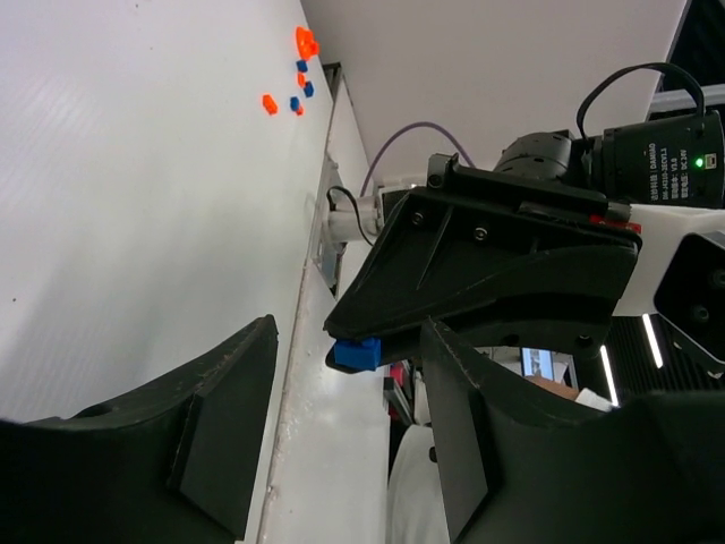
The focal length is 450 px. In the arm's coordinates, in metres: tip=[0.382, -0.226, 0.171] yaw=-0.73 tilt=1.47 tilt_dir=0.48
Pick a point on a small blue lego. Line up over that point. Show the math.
Small blue lego: pixel (356, 356)
Going straight down, the gripper lands: left of the image
Error right in the image ≈ 0.020 m
Error up in the image ≈ -0.006 m
Image right, in the arm's axes = (cos(yaw), sin(yaw)) = (cos(-0.73), sin(-0.73)) = (0.745, -0.667)
Image up, in the arm's axes = (-sin(yaw), cos(yaw)) = (0.667, 0.745)
Move = error right × image right + error up × image up = 0.020 × (0.745, -0.667) + (-0.006) × (0.667, 0.745) = (0.011, -0.018) m
New position = tip + move = (0.382, -0.226) + (0.011, -0.018) = (0.393, -0.244) m
Distance to move = √(0.011² + (-0.018)²) = 0.021 m
Lined up before moving (within 0.02 m)? 0.021 ≥ 0.02, so no
